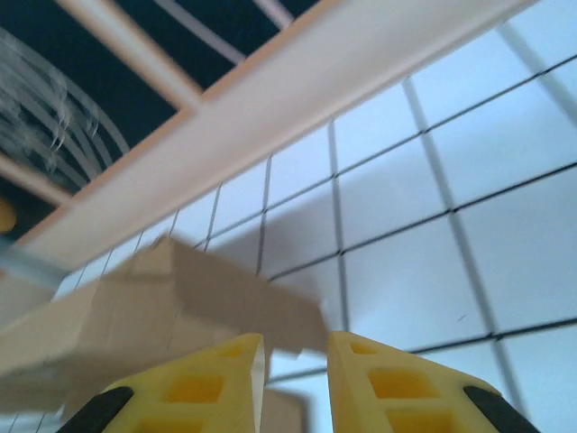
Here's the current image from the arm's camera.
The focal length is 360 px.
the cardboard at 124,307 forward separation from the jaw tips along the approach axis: 9 cm
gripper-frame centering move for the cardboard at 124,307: 10 cm left / 6 cm down
